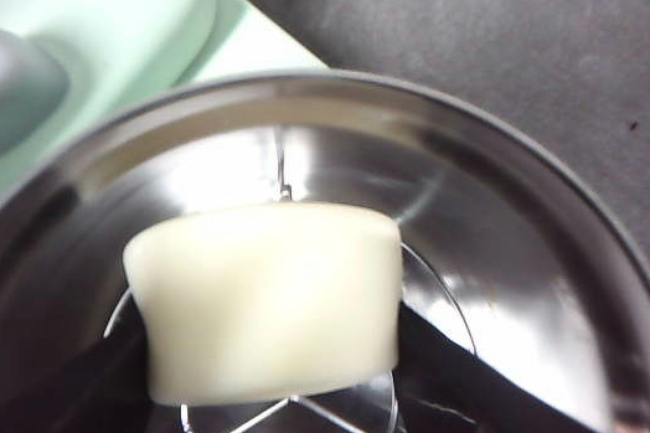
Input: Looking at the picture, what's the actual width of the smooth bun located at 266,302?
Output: About 35 mm.
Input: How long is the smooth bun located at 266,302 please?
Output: About 51 mm.
